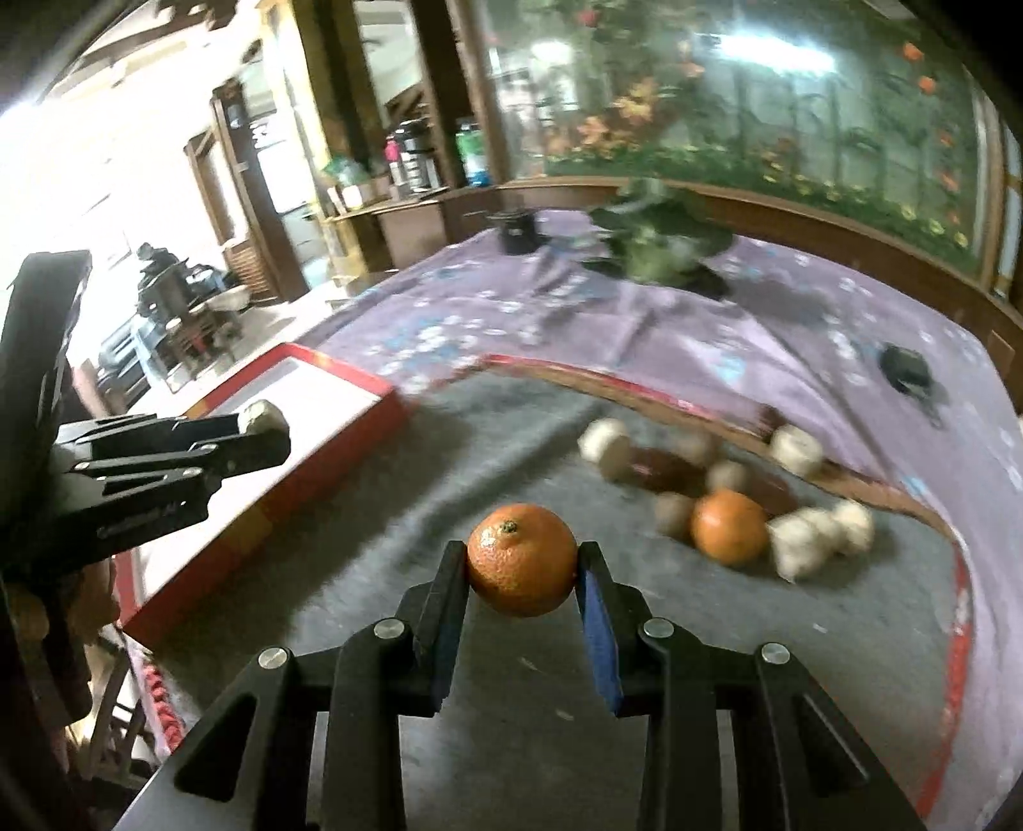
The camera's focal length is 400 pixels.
To reach the orange at (522, 560), the tray at (359, 384) would have to move horizontally in the image, toward the right.
the orange at (522, 560) is the destination; in depth from the camera, the tray at (359, 384) goes closer
Vertical direction of the orange at (522, 560) from the tray at (359, 384) in the frame: down
